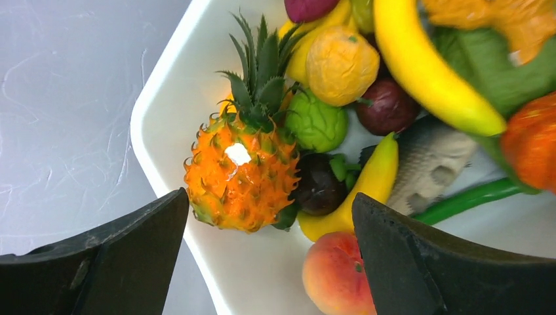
### tool tip to the banana @ x=377, y=177, distance please
(in centimetres) Roughly is fine.
approx. 13 centimetres

### Where along the depth axis is the orange pumpkin @ x=528, y=141, counting from the camera (centimetres)? Roughly is fine.
approx. 17 centimetres

### The orange pumpkin @ x=528, y=141, left or right of the fingertips, and how much (centimetres)? Roughly is fine.
16 centimetres right

### In this picture, the pineapple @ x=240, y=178 is left of the gripper or right?
left

### Going 2.7 centimetres along the direction the fingers point: short of the pineapple still?
yes

